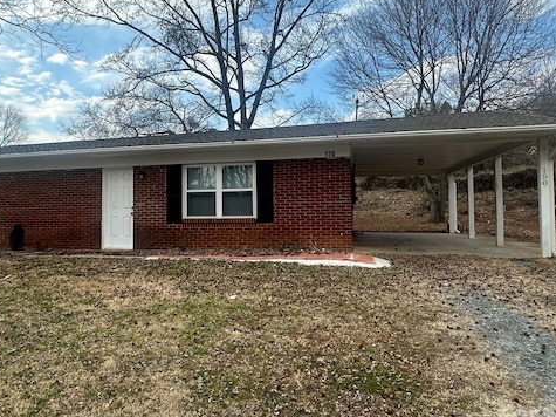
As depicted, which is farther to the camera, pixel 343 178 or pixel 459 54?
pixel 459 54

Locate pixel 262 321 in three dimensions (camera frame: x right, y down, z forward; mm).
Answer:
(-160, 1128, 4268)

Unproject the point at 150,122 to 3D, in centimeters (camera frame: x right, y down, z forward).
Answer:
(-647, -436, 2072)

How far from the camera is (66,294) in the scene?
5.23m

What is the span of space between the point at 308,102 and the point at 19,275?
59.7ft

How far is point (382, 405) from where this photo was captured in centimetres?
275

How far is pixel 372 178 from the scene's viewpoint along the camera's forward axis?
26165 mm

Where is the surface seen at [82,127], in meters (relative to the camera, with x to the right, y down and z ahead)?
(-10.76, -4.47, 22.23)

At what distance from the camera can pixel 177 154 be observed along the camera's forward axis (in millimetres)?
8869

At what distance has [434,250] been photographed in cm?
978

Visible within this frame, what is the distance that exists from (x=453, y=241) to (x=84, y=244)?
9.40m

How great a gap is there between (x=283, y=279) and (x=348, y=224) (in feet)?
9.49

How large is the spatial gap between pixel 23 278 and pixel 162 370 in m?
4.23

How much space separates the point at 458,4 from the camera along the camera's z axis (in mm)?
17390

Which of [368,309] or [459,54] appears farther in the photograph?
[459,54]

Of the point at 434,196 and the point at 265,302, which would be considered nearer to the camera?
the point at 265,302

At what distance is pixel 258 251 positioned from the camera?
8.55 metres

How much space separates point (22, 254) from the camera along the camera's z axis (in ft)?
28.4

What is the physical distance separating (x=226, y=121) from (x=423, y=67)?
9.70 meters

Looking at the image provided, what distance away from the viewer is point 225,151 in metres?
8.77

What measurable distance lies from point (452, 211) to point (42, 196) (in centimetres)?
1248

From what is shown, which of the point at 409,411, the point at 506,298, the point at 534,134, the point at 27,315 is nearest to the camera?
the point at 409,411

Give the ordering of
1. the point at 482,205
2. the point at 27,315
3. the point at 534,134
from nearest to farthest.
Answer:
the point at 27,315 < the point at 534,134 < the point at 482,205
